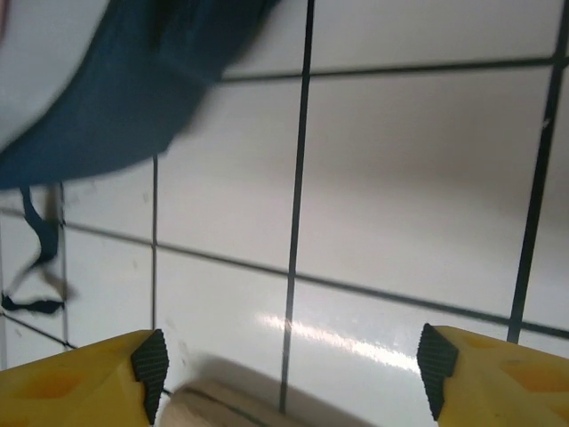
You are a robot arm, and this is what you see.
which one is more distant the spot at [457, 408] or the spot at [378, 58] The spot at [378, 58]
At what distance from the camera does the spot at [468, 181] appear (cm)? About 14.1 cm
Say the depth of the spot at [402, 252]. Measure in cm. About 15.5 cm
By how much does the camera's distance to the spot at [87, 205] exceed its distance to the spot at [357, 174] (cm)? About 9.3 cm
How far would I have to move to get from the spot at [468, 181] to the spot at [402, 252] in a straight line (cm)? About 4.0 cm
